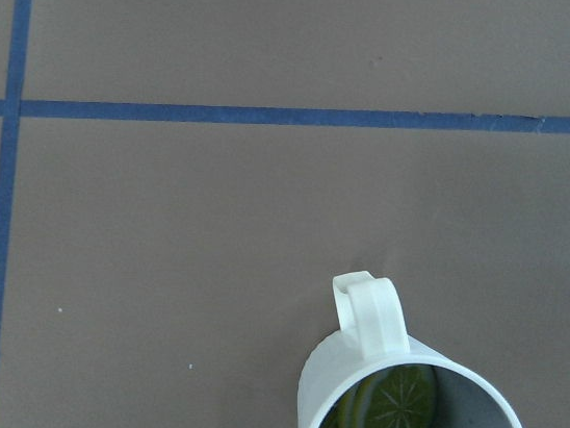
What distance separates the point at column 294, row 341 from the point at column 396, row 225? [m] 0.086 m
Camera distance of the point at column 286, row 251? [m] 0.273 m
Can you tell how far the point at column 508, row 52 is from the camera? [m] 0.281 m
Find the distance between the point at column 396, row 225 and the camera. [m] 0.274 m
